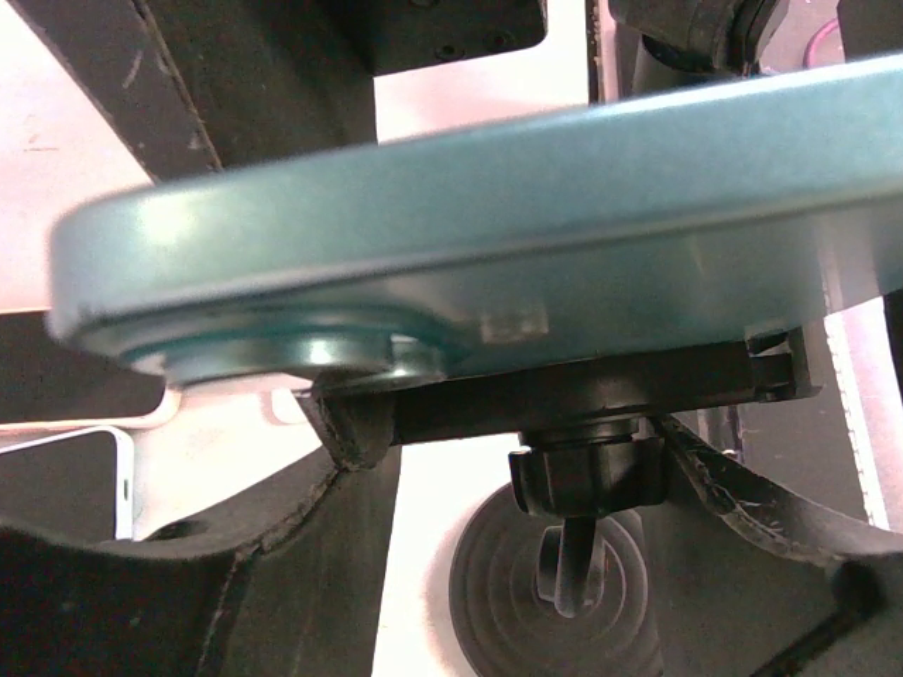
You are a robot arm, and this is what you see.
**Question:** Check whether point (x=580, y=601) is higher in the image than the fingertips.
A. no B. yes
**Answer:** A.

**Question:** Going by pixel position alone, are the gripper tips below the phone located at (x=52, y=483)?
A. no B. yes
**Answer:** A.

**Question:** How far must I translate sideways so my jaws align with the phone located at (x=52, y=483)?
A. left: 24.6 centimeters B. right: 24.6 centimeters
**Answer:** A.

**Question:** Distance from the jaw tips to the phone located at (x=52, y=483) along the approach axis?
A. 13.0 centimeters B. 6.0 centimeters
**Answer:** B.

